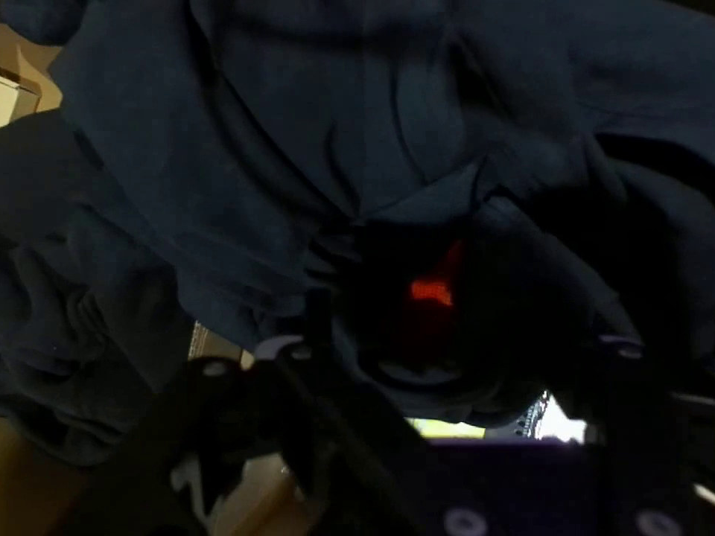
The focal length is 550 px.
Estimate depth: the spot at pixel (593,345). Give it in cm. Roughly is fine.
13 centimetres

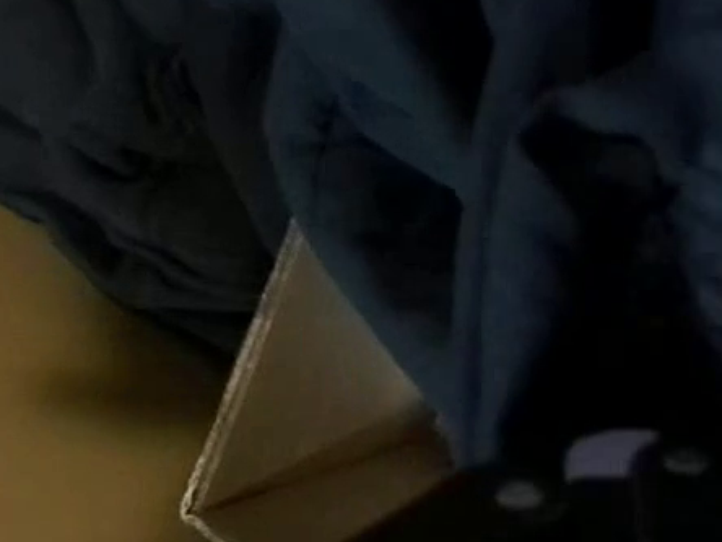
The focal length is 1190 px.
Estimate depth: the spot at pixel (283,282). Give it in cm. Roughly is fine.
48 centimetres

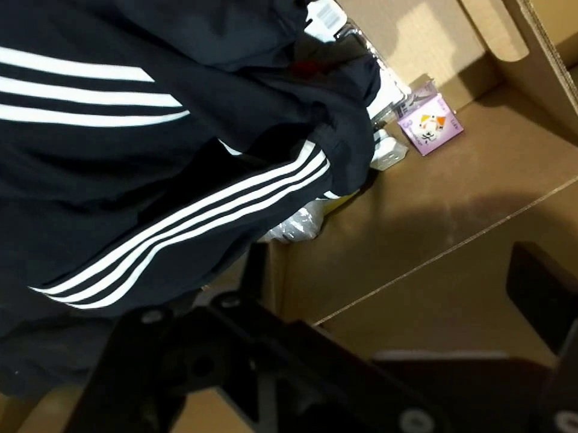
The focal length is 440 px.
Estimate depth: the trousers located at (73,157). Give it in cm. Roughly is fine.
36 centimetres

